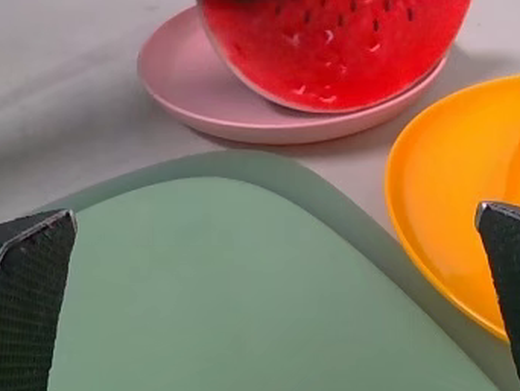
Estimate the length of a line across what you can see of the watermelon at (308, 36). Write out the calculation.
True size ≈ 13.2 cm
Edge pixels: (208, 35), (453, 39)
Size in the image = √((453 − 208)² + (39 − 35)²) = 245 px
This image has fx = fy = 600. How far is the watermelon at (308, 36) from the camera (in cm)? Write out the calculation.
Distance = focal length × true size / size in the image = 600 × 13.2 / 245 = 32.3 cm
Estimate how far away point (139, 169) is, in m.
0.33
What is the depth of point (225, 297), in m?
0.25
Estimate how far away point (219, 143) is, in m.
0.33
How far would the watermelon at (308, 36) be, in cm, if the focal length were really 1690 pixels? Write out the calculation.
Distance = focal length × true size / size in the image = 1690 × 13.2 / 245 = 91.1 cm
